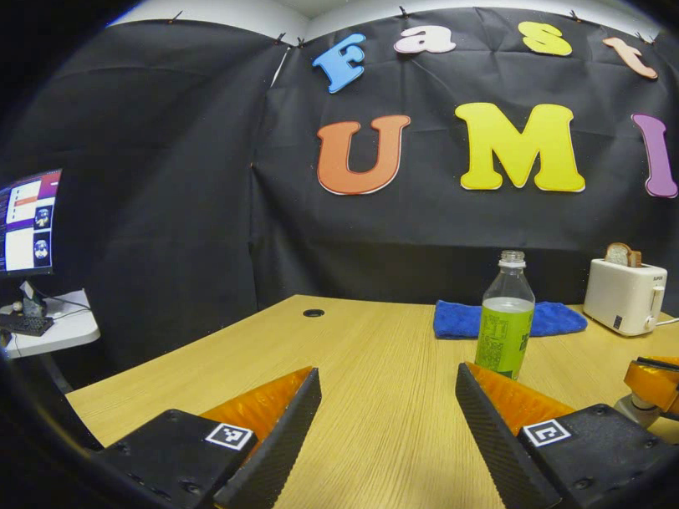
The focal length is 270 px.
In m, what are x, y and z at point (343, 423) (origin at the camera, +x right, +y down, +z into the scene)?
(-0.005, 0.203, 0.233)

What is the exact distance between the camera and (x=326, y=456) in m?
0.181

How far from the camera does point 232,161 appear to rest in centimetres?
78.3

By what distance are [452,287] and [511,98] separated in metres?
0.631

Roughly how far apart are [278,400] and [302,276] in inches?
28.23

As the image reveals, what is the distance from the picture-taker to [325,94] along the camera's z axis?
0.790 meters

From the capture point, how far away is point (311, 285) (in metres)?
0.808

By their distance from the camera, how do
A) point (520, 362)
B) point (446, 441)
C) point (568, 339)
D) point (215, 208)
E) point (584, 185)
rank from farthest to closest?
point (215, 208)
point (584, 185)
point (568, 339)
point (520, 362)
point (446, 441)

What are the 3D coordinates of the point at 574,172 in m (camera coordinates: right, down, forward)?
(0.575, -0.249, 0.450)

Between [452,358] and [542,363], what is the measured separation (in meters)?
0.146

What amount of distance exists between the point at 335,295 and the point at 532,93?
2.955 feet

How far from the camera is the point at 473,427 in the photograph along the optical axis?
9.1 centimetres

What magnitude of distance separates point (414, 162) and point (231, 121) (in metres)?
0.639

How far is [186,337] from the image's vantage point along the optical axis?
67.9 centimetres

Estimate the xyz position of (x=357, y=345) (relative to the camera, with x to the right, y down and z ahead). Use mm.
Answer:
(27, 177, 435)

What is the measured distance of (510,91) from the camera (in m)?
0.503

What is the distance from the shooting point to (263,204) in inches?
32.99

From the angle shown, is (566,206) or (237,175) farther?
(237,175)

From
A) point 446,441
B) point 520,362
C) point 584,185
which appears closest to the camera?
point 446,441

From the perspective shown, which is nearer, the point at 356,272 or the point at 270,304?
the point at 356,272

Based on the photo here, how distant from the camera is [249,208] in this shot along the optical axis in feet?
2.748

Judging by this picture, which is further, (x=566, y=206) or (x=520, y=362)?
(x=566, y=206)

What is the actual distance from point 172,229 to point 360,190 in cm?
55.6
